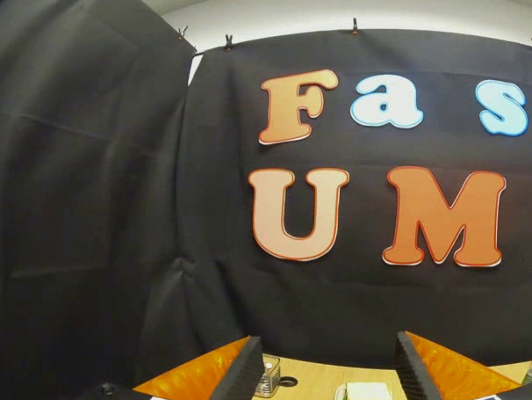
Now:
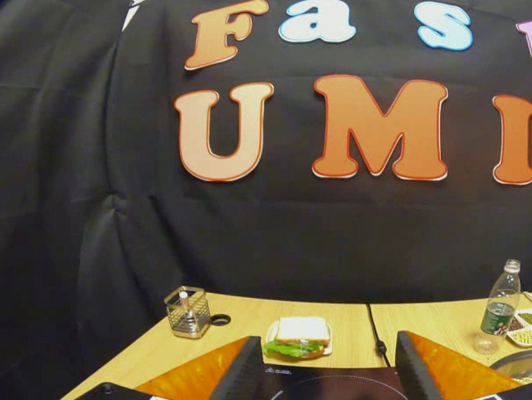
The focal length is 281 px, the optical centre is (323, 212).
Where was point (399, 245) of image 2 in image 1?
[454, 323]
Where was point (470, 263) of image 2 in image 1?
[515, 335]
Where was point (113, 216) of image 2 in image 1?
[180, 278]
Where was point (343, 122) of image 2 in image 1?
[413, 214]
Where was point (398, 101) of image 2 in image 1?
[462, 193]
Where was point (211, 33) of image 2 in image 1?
[283, 105]
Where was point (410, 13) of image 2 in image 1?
[472, 95]
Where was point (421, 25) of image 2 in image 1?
[483, 108]
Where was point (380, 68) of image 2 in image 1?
[446, 157]
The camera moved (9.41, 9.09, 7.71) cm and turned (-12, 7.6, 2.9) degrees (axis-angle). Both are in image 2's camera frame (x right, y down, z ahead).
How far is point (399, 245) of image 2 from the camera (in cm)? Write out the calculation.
Match in image 1: (454, 323)
Lens distortion: too large to triangulate
Depth ≈ 72.4 cm
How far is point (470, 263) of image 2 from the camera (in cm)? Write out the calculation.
Match in image 1: (515, 335)
Lens distortion: too large to triangulate
Depth ≈ 71.6 cm
